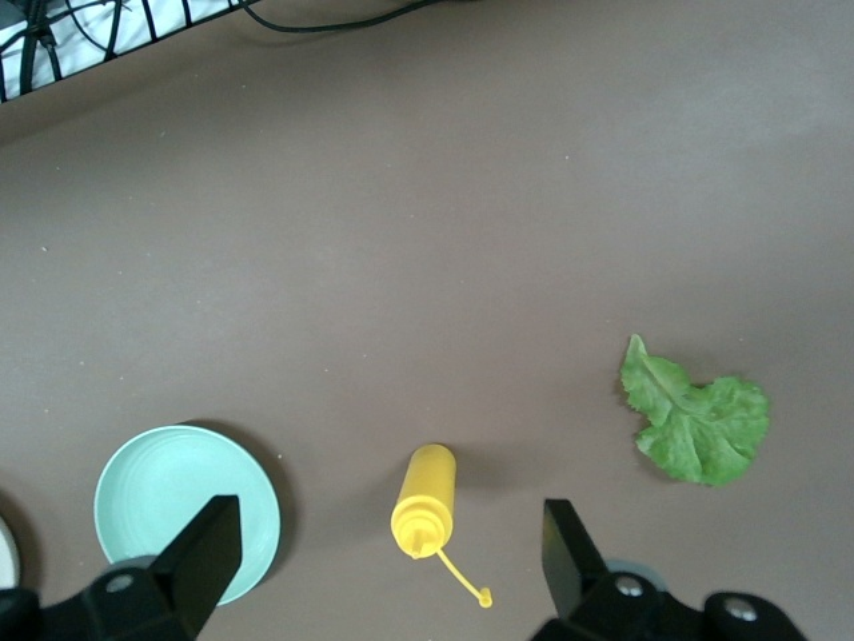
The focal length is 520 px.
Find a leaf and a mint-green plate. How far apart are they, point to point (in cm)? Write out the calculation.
Leaf: at (703, 434), depth ≈ 49.9 cm
Mint-green plate: at (162, 477), depth ≈ 54.6 cm
Gap in the image plane ≈ 55.5 cm
Depth gap = 54.6 − 49.9 = 4.7 cm
Total distance = √(gap in the image plane² + depth gap²) = √(55.5² + 4.7²) = 55.7 cm
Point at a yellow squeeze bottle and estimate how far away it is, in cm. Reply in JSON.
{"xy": [422, 517], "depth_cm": 38.4}
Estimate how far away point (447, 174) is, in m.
0.504
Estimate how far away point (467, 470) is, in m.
0.530
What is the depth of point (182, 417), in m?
0.548
